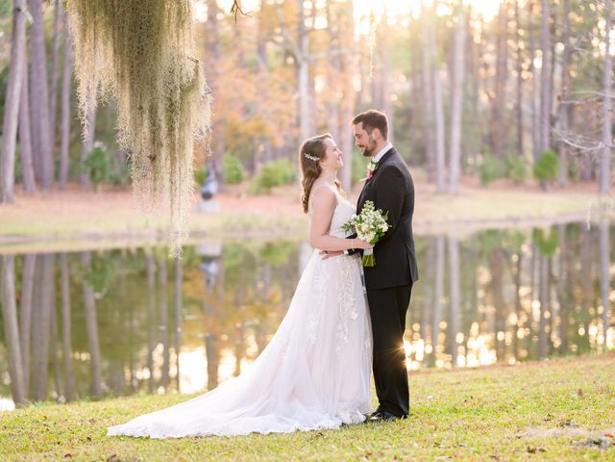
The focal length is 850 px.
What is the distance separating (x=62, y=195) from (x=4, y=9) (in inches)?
438

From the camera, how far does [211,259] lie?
23.0 metres

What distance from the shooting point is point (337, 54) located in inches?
1464

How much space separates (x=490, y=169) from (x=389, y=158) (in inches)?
1570

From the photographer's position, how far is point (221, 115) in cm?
3622

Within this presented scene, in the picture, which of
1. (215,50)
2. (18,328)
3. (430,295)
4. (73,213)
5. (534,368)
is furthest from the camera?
(215,50)

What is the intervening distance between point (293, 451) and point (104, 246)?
20454 mm

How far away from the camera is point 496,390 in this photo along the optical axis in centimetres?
798

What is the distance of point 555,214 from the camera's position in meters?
36.7

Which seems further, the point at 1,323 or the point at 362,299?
the point at 1,323

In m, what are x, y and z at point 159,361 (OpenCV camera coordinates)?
(-2.10, 1.86, 12.12)

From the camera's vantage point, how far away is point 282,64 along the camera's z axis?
158 ft

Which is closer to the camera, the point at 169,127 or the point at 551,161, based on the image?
the point at 169,127

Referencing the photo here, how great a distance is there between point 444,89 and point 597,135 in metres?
18.5

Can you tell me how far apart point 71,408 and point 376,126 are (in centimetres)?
403

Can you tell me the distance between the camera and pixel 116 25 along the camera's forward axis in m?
7.13

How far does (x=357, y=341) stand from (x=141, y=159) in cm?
249

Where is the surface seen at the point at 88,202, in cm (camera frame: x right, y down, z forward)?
(-825, -107, 3209)

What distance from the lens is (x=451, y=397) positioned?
763 cm

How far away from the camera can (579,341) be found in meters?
13.2

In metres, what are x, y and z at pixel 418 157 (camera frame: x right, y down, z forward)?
(7.20, -4.77, 55.19)

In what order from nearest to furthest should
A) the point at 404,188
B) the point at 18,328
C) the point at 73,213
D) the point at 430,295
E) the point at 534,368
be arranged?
the point at 404,188 → the point at 534,368 → the point at 18,328 → the point at 430,295 → the point at 73,213

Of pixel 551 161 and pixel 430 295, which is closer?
pixel 430 295
